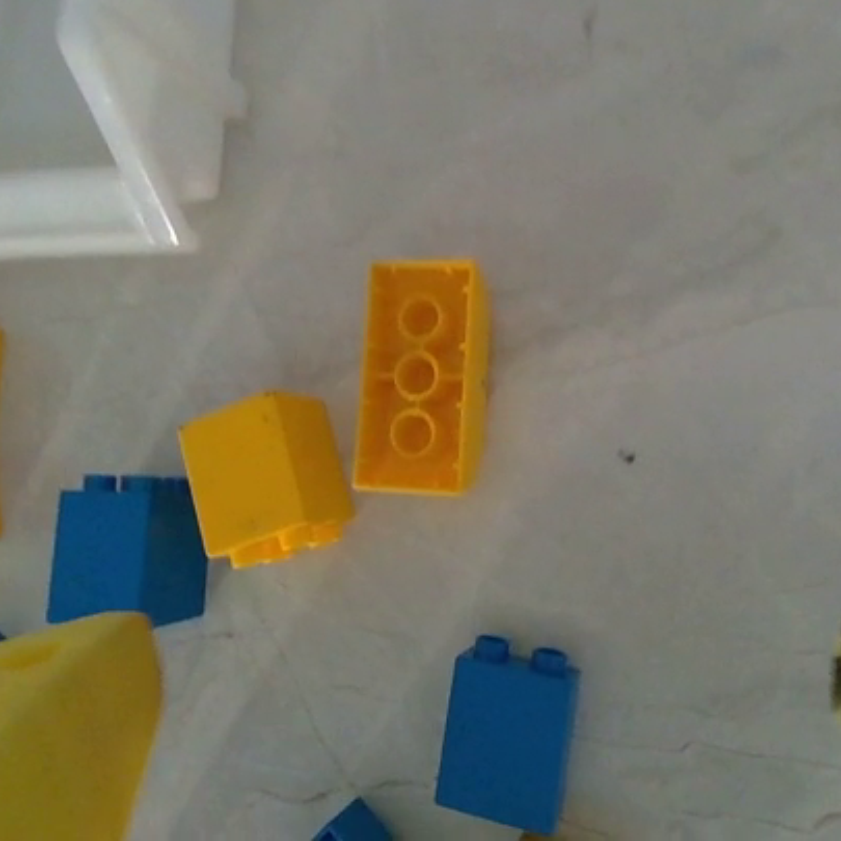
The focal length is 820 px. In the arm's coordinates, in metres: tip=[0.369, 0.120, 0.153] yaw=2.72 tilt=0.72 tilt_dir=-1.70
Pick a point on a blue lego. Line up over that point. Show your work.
Blue lego: at (513, 704)
Going straight down, the gripper lands at: (618, 580)
Error right in the image ≈ -0.027 m
Error up in the image ≈ -0.031 m
Image right, in the arm's axes = (cos(yaw), sin(yaw)) = (cos(2.72), sin(2.72)) = (-0.912, 0.409)
Image up, in the arm's axes = (-sin(yaw), cos(yaw)) = (-0.409, -0.912)
Move = error right × image right + error up × image up = -0.027 × (-0.912, 0.409) + (-0.031) × (-0.409, -0.912) = (0.037, 0.017) m
Goal = tip + move = (0.369, 0.120) + (0.037, 0.017) = (0.406, 0.137) m
Distance to move = √(0.037² + 0.017²) = 0.041 m
Lined up before the move (within 0.02 m)? 0.041 ≥ 0.02, so no
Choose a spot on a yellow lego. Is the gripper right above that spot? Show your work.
Yellow lego: at (424, 358)
Going straight down, the gripper lands at: (618, 580)
Error right in the image ≈ -0.049 m
Error up in the image ≈ 0.061 m
Image right, in the arm's axes = (cos(yaw), sin(yaw)) = (cos(2.72), sin(2.72)) = (-0.912, 0.409)
Image up, in the arm's axes = (-sin(yaw), cos(yaw)) = (-0.409, -0.912)
Move = error right × image right + error up × image up = -0.049 × (-0.912, 0.409) + 0.061 × (-0.409, -0.912) = (0.020, -0.076) m
Goal = tip + move = (0.369, 0.120) + (0.020, -0.076) = (0.389, 0.044) m
Distance to move = √(0.020² + (-0.076)²) = 0.079 m
Lined up (within 0.02 m)? 0.079 ≥ 0.02, so no
